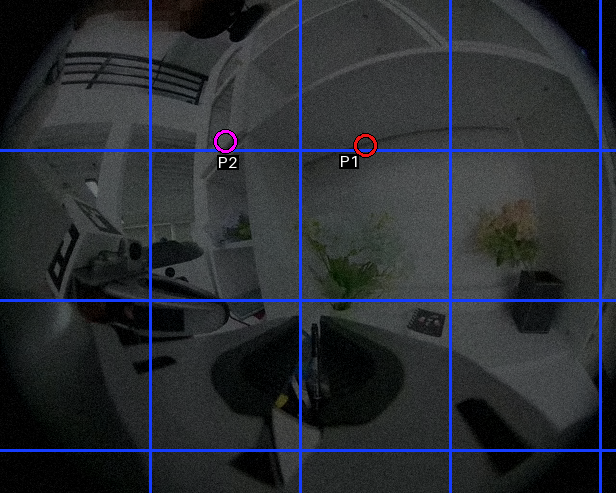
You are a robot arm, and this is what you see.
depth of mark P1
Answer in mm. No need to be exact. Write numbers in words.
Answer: three hundred sixty-seven millimetres
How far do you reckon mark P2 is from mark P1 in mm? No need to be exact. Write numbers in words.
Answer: three hundred ninety millimetres
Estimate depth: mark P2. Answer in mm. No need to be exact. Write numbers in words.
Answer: two hundred ninety-eight millimetres
